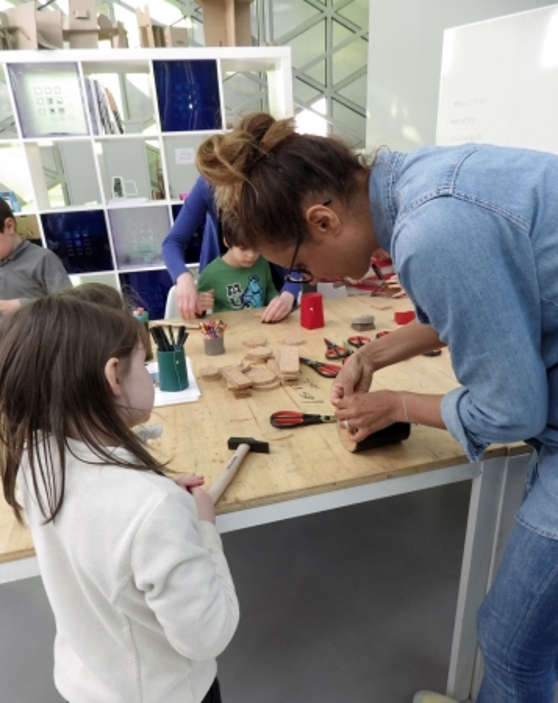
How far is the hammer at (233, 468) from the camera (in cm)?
87.6
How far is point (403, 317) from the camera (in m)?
1.598
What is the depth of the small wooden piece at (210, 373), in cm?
127.2
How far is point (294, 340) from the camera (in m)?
1.498
